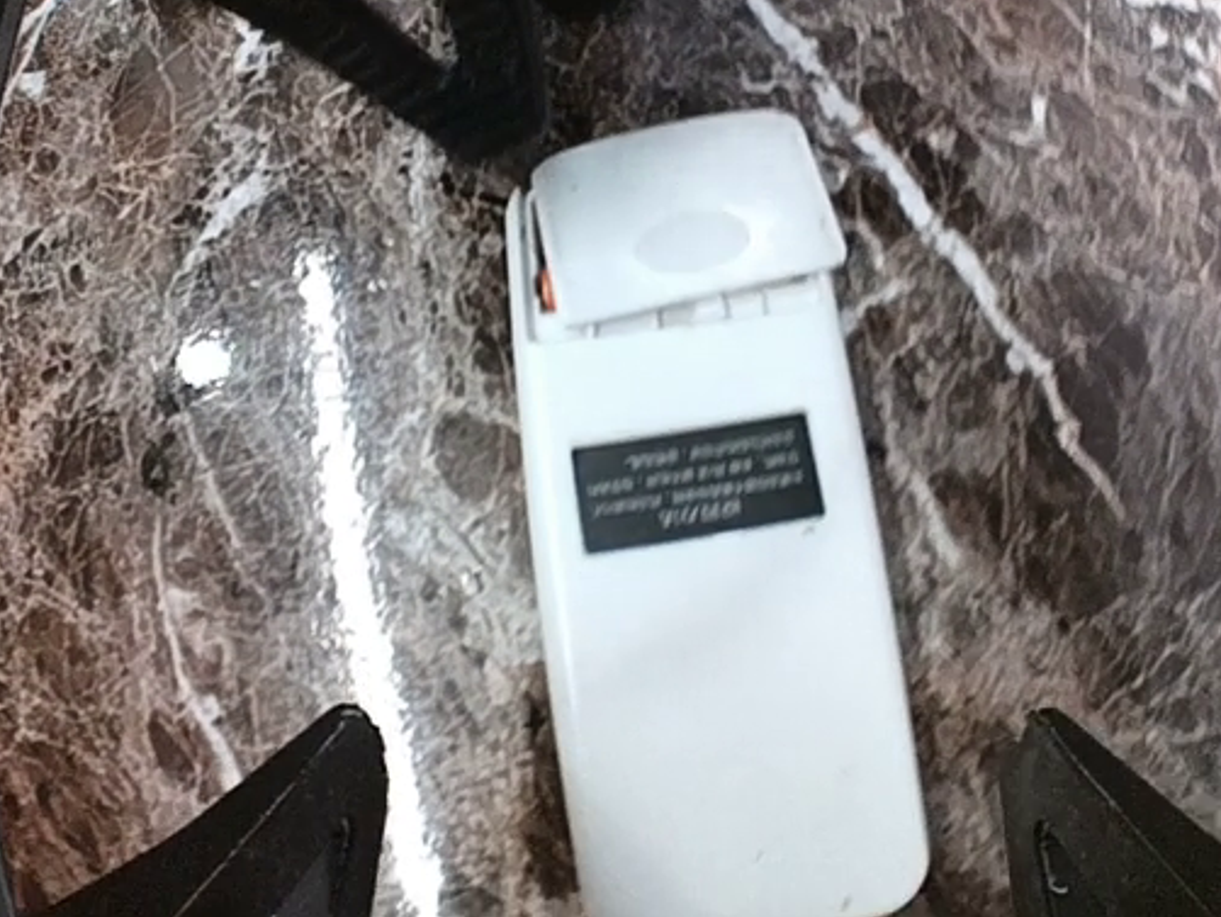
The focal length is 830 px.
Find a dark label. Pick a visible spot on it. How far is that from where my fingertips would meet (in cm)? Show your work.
Where the fingertips would meet: pixel (698, 763), depth ≈ 9.4 cm
Dark label: pixel (682, 485), depth ≈ 12.5 cm
Ahead = object depth - fingertip depth = 12.5 - 9.4 = 3.1 cm
Right of the fingertips ≈ -0.2 cm
Down from the fingertips ≈ -3.0 cm
Straight-line distance = √(ahead² + right² + down²) = √(3.1² + (-0.2)² + (-3.0)²) = 4.3 cm
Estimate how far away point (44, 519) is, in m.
0.136
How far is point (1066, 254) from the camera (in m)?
0.158
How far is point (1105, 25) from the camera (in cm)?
17.8
